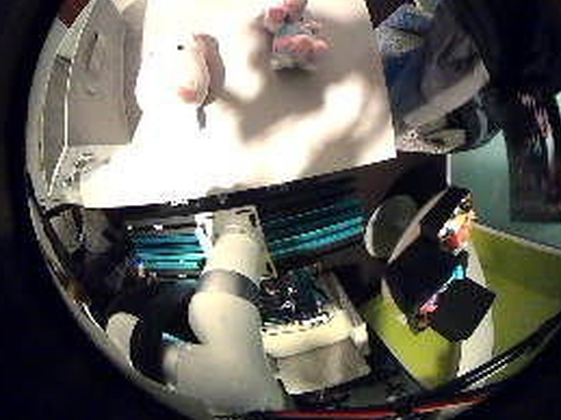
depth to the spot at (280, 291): 698 millimetres
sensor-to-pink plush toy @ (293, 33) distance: 141 millimetres
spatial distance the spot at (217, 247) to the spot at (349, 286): 1591 millimetres
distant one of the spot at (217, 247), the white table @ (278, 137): The spot at (217, 247)
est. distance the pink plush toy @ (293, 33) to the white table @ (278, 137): 170 millimetres
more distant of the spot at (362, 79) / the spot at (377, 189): The spot at (377, 189)
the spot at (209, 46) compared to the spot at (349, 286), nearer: The spot at (209, 46)
